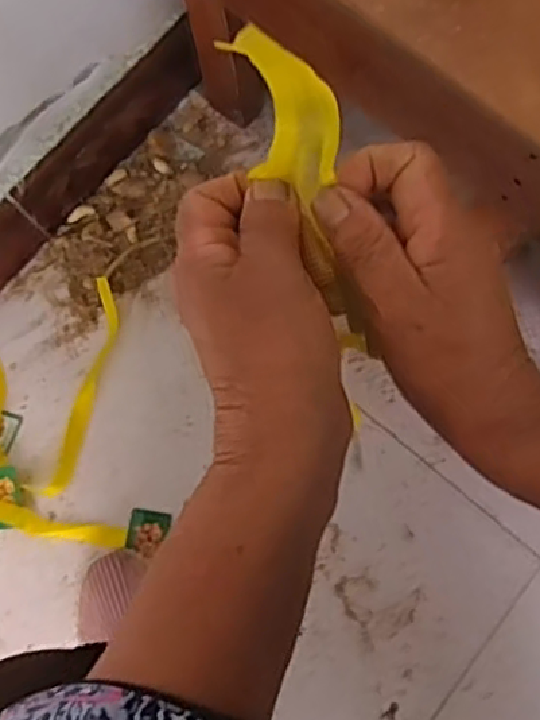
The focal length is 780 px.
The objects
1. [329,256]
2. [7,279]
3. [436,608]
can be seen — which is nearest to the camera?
[329,256]

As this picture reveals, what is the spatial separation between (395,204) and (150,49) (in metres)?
0.544

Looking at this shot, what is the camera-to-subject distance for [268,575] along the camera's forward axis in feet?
0.884

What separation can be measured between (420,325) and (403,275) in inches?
0.74

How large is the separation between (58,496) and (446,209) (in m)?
0.617

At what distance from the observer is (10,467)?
0.795 m

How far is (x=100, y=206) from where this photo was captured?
0.837 meters

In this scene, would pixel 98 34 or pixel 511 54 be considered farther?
pixel 98 34

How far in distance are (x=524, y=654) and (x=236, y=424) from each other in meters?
0.599

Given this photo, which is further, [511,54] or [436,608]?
[436,608]

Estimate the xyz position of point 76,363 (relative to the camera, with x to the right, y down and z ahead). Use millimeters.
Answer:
(-198, 1, 828)

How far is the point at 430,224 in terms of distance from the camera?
275mm

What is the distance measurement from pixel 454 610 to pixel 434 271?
0.568 m

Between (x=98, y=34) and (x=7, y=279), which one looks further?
(x=7, y=279)

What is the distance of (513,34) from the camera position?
17.22 inches

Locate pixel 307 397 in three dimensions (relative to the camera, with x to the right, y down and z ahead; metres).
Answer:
(0.013, 0.012, 0.267)

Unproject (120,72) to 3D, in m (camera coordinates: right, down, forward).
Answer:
(-0.142, -0.276, 0.736)

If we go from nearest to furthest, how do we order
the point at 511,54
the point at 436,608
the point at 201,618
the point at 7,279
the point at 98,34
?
the point at 201,618 < the point at 511,54 < the point at 98,34 < the point at 436,608 < the point at 7,279

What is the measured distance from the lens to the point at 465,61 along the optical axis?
1.420ft

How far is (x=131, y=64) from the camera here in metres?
0.742

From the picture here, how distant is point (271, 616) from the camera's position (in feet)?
0.906

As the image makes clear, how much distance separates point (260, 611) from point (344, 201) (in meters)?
0.147

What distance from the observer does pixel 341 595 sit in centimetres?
75.7
